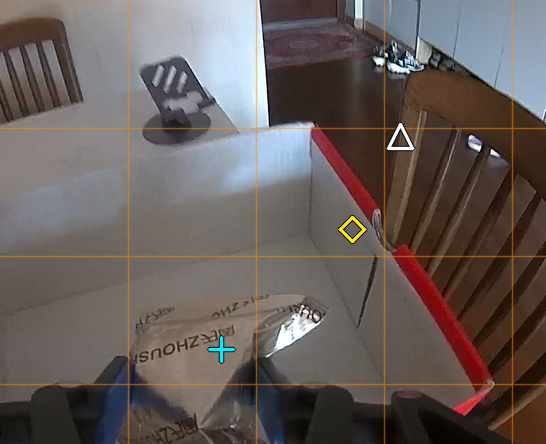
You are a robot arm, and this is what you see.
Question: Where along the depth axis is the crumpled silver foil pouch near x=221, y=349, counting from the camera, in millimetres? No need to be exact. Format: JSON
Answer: {"value_mm": 131}

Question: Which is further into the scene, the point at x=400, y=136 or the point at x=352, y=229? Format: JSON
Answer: {"value": "point at x=400, y=136"}

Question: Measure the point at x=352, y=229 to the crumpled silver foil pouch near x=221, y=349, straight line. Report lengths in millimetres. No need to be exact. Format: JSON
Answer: {"value_mm": 159}

